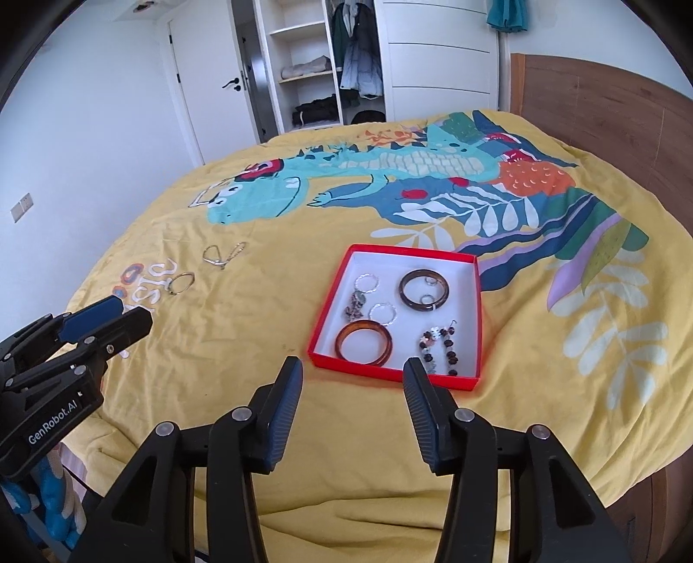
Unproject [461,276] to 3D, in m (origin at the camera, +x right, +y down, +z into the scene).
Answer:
(0.170, -0.030, 0.394)

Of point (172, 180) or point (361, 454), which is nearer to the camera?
point (361, 454)

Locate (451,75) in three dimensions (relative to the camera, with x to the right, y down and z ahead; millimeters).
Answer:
(589, -1313, 1106)

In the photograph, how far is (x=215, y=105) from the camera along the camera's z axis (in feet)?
4.984

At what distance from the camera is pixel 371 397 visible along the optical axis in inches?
11.11

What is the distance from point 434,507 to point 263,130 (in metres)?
2.280

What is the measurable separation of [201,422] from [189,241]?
0.496 m

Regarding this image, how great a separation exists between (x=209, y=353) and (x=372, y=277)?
283 millimetres

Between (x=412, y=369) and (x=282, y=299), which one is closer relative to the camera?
(x=412, y=369)

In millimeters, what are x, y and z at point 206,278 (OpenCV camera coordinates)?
(-296, -35, 485)

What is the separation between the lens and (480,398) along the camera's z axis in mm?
265

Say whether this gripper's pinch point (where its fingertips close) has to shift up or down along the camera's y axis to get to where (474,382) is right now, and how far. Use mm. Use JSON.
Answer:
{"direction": "down", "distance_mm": 58}

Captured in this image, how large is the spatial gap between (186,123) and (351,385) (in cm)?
270.5

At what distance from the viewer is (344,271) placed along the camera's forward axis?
16.27 inches

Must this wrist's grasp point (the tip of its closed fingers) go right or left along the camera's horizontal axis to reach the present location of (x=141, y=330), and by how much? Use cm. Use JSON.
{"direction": "left", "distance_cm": 12.8}

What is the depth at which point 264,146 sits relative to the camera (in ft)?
3.640

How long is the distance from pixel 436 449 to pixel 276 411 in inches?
1.95

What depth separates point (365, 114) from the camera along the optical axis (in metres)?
1.722

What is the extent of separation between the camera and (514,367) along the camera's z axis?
0.281 m

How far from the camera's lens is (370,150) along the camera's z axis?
84.6 cm

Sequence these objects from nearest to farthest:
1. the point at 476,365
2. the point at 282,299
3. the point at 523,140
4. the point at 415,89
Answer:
the point at 476,365 < the point at 282,299 < the point at 523,140 < the point at 415,89

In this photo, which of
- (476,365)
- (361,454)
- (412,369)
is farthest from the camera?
(476,365)

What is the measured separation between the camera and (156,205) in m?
0.916

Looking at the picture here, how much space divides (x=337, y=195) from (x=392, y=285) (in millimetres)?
334

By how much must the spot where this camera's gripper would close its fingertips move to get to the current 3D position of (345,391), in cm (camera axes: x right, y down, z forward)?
(-0.9, 7.3, 16.5)

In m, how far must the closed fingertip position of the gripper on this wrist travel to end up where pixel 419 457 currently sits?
0.179
